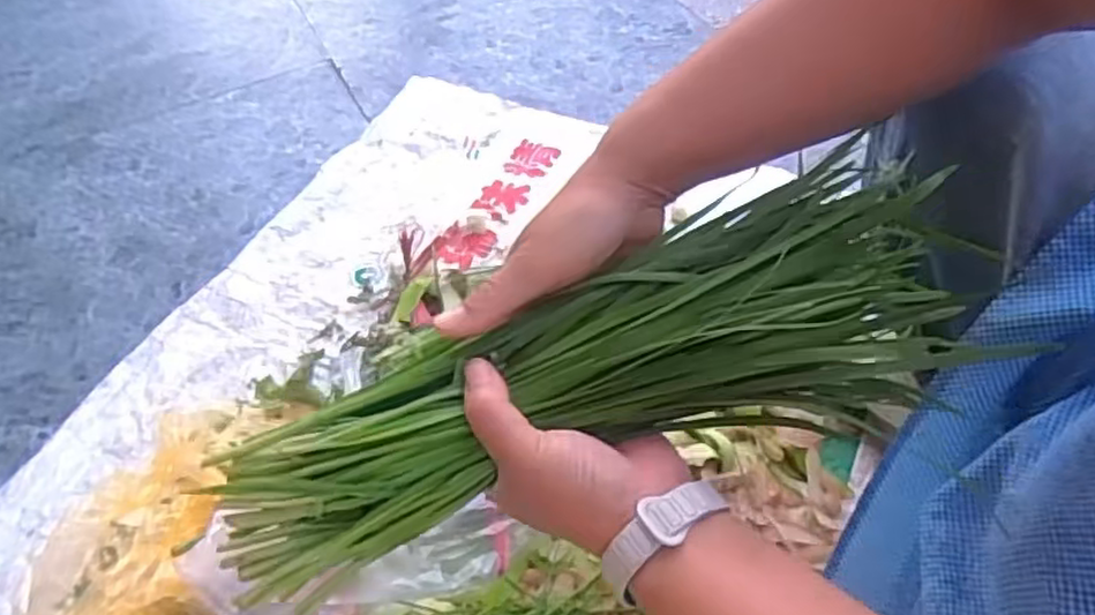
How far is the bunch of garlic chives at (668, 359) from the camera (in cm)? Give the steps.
Edge pixels: (229, 570), (944, 236)
True size ≈ 38.2 cm
Apparent size = √((944 - 229)² + (570 - 236)²) = 789 px
Focal length ≈ 770 px
Distance from the camera = focal length × true size / apparent size = 770 × 38.2 / 789 = 37.3 cm
